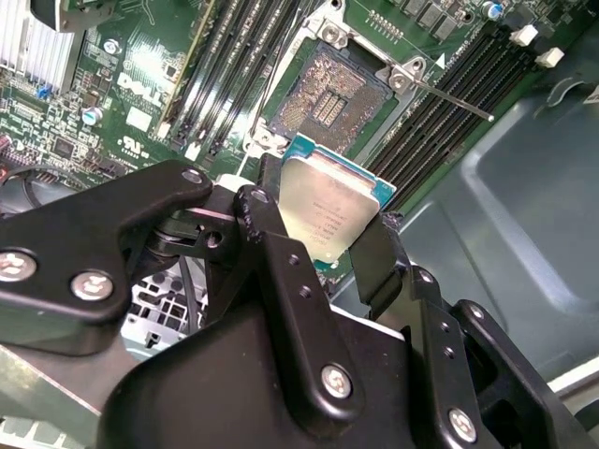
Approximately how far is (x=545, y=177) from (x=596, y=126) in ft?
0.097

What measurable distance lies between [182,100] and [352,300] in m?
0.183

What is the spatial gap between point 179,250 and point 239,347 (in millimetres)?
43

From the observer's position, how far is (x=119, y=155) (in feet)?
0.792

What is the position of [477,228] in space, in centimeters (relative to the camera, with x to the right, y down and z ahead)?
(9.9, 0.3, 20.2)

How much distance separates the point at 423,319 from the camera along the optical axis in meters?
0.095

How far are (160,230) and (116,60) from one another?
0.516 feet

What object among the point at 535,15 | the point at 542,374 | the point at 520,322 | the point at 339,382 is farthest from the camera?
the point at 535,15

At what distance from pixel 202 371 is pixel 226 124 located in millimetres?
188

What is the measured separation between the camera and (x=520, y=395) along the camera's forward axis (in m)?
0.090

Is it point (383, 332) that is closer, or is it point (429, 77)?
point (383, 332)

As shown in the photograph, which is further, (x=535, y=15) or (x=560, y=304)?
(x=535, y=15)

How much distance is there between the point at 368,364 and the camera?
7.9 centimetres

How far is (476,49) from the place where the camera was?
19.6cm

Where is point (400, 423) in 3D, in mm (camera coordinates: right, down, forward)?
(19, 38, 70)

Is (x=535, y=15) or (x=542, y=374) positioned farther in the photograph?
(x=535, y=15)

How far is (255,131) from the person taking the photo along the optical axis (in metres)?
0.226

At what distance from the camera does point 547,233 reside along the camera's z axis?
0.541 ft

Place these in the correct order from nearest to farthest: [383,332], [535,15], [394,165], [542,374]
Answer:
[383,332] → [542,374] → [535,15] → [394,165]

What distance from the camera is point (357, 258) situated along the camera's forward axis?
150 mm

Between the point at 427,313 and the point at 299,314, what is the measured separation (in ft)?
0.140

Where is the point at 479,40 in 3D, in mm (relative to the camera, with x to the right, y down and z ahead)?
(96, -96, 193)

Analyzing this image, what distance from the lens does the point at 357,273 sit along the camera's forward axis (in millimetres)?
146
